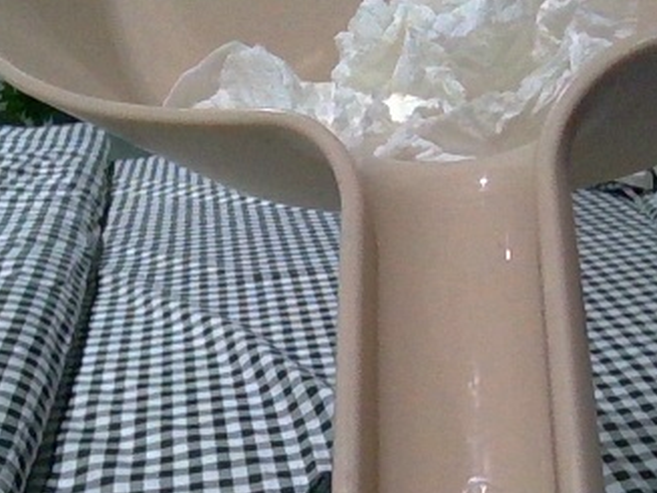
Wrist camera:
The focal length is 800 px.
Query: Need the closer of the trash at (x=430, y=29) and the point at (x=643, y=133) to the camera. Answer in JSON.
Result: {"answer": "point at (x=643, y=133)"}
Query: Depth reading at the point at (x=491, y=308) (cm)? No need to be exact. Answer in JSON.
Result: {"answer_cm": 9}
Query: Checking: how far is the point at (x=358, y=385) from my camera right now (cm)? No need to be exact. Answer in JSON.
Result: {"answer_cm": 9}
